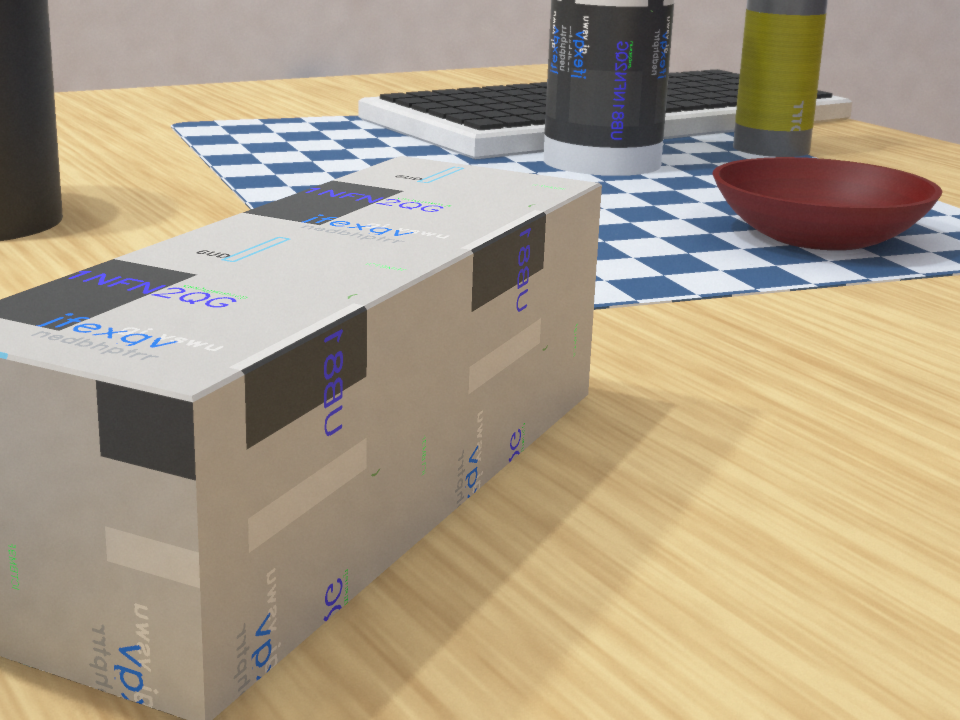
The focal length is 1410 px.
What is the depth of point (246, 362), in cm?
26.9
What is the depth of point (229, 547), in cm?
27.1
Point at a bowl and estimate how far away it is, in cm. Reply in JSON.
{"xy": [826, 190], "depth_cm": 67.6}
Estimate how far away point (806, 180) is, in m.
0.678
